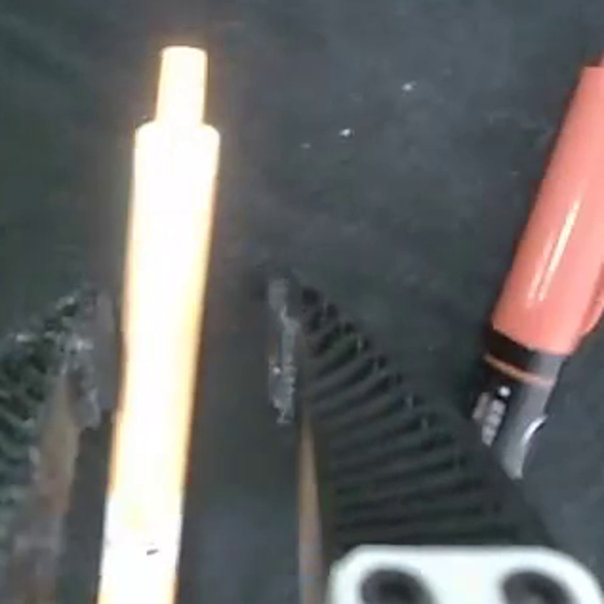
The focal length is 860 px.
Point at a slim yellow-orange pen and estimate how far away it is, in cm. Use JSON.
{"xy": [164, 231], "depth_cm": 11.9}
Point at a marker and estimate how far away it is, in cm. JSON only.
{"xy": [580, 231], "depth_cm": 12.1}
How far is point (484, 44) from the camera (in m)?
0.12
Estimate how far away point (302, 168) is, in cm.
12.3
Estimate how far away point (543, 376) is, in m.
0.13
